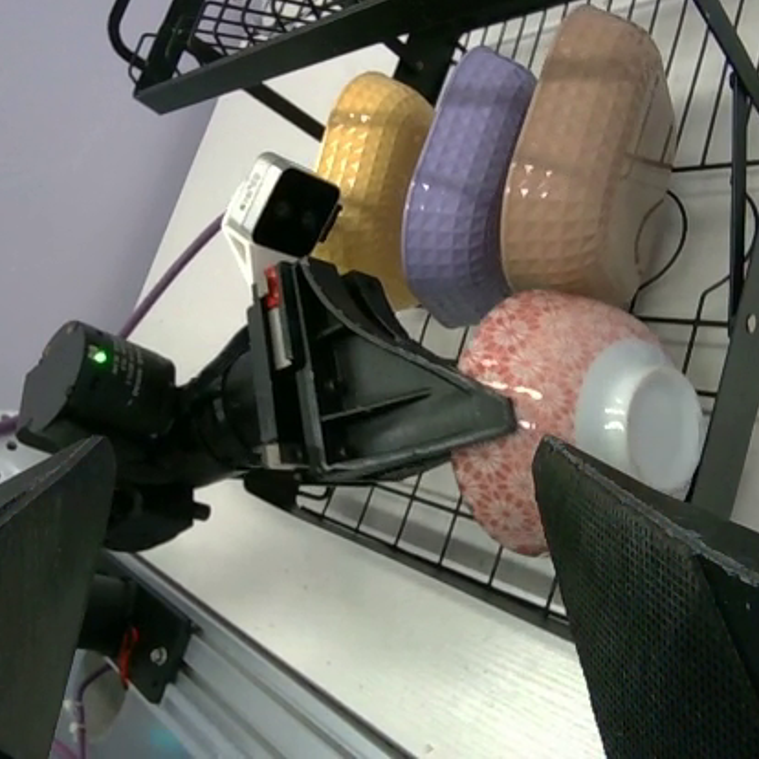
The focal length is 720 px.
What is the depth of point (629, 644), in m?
0.10
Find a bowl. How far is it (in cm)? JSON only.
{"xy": [451, 259], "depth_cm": 36.7}
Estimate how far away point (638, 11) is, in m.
0.49
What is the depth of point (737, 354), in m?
0.33
